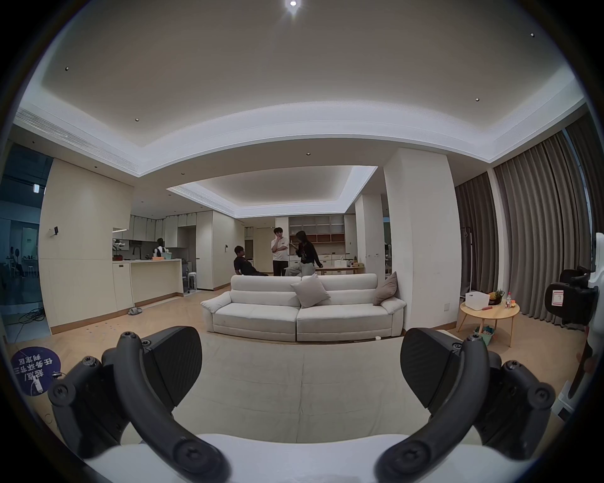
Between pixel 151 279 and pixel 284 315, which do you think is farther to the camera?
pixel 151 279

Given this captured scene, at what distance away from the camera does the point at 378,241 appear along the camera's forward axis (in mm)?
3771

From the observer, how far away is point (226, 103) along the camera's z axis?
1.47m

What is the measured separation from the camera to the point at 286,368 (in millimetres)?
828

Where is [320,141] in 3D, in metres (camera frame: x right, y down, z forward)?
(0.212, -1.160, 1.834)

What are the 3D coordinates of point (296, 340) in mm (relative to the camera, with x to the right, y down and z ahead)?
(-73, 1185, 1946)

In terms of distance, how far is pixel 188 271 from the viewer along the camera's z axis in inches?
187.43

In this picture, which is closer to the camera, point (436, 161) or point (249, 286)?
point (436, 161)

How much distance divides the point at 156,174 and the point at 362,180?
3698 mm

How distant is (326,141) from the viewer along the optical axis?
1.82 m

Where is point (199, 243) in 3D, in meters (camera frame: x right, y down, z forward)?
(-3.063, 0.028, 4.790)

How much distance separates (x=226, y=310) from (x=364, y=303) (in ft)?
6.27

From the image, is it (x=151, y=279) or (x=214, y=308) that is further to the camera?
(x=151, y=279)

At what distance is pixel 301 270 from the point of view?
388.9cm

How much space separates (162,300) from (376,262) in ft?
16.46

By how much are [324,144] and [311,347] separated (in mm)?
2057

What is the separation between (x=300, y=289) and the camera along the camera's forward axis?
2.39 meters

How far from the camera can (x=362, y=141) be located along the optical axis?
1797 millimetres

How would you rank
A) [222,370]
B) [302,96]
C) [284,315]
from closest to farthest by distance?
[222,370]
[302,96]
[284,315]

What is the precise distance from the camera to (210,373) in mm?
700

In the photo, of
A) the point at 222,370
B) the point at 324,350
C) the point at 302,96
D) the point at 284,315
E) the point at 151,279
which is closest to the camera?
the point at 222,370

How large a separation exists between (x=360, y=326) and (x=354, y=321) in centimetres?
9.3

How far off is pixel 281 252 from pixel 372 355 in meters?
3.68
